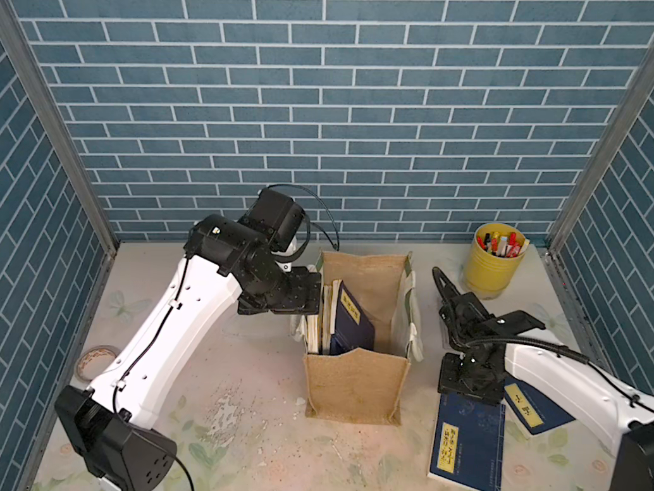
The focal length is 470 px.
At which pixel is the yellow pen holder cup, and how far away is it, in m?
(498, 249), 1.065 m
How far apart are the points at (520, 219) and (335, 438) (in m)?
0.76
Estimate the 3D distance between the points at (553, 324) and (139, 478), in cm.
95.6
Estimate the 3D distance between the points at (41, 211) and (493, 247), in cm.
97.6
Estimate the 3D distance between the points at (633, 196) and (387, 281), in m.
0.56
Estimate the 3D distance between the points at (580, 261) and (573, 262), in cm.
3.6
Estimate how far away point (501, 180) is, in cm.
112.6
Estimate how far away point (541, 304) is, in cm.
111.8
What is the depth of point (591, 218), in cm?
112.7
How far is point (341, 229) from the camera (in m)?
1.25
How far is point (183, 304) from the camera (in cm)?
48.6
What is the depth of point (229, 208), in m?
1.19
